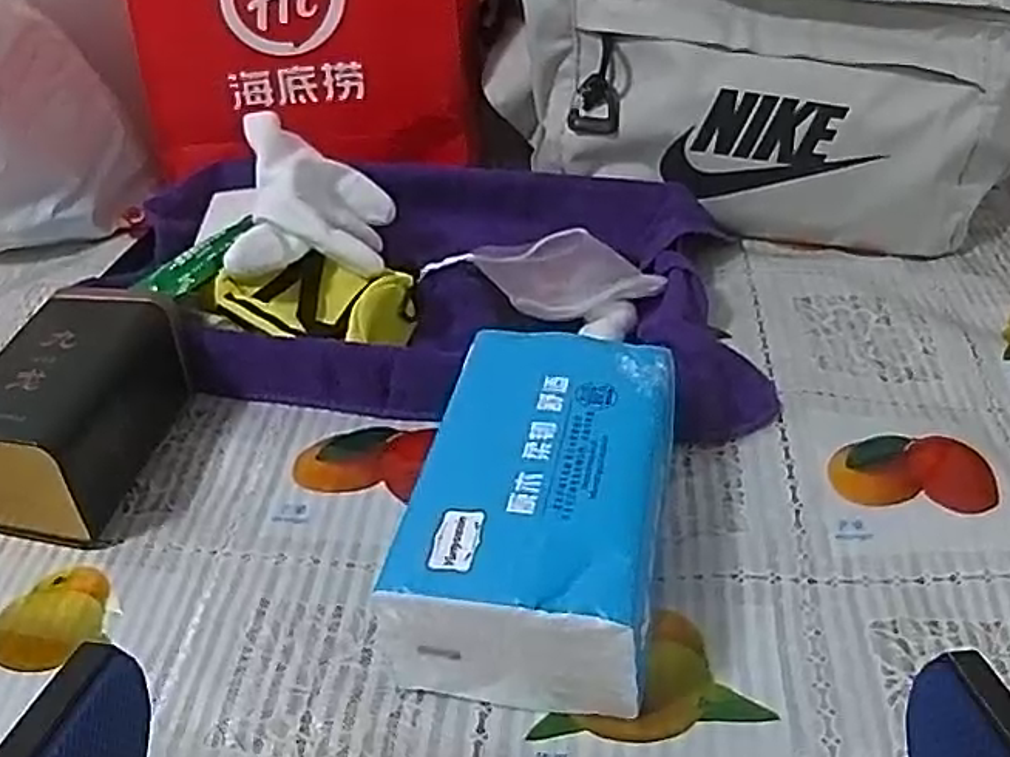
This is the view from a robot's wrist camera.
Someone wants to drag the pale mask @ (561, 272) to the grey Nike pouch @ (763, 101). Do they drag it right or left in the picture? Right.
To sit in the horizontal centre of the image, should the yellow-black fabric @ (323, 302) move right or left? Right.
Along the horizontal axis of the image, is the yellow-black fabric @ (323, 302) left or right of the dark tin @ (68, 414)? Right.
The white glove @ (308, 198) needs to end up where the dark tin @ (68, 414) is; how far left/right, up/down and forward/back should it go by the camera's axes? 7.6 cm left, 11.7 cm down, 13.5 cm back.
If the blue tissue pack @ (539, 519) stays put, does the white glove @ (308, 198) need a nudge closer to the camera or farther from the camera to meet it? Closer.
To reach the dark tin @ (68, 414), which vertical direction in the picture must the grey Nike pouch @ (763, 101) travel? Down.
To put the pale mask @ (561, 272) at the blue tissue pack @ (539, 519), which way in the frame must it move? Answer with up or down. Down.
